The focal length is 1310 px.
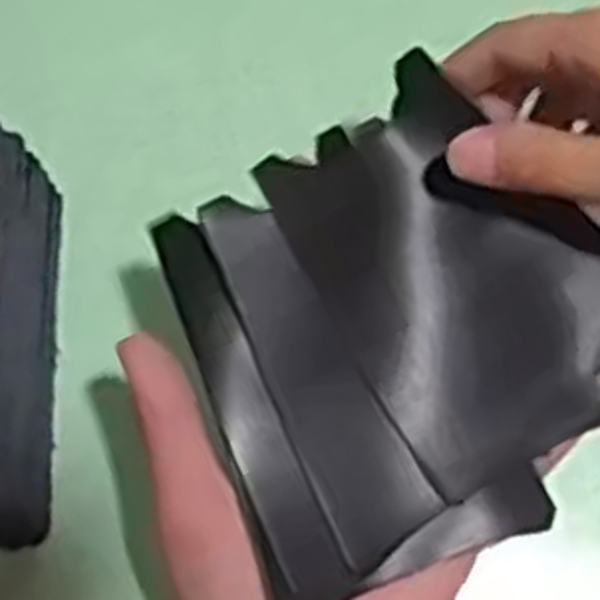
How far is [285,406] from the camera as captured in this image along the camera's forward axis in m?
0.405

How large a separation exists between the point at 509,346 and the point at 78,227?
0.557 feet

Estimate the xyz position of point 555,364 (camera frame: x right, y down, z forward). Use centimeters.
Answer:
(7.9, 2.0, 40.6)

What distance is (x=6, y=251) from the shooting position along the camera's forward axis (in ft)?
1.344

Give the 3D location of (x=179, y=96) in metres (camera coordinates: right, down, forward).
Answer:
(-0.047, -0.079, 0.502)

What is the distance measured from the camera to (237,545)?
401 millimetres

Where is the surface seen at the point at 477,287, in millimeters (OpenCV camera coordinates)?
(55, -4, 408)

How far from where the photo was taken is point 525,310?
1.336 ft

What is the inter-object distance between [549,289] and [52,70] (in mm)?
217

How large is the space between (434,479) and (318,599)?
0.161 feet

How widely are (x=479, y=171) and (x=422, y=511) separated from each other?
105mm

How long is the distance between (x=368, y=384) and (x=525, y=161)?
86 mm

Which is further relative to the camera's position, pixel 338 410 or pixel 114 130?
pixel 114 130

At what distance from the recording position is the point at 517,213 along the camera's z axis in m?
0.407

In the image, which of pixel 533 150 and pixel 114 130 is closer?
pixel 533 150

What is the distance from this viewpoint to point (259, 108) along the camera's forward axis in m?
0.500

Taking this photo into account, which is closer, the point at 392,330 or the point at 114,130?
the point at 392,330

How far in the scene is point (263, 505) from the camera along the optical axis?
0.399m

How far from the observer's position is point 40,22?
510mm

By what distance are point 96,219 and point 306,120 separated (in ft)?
0.289

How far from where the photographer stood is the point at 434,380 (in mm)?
406
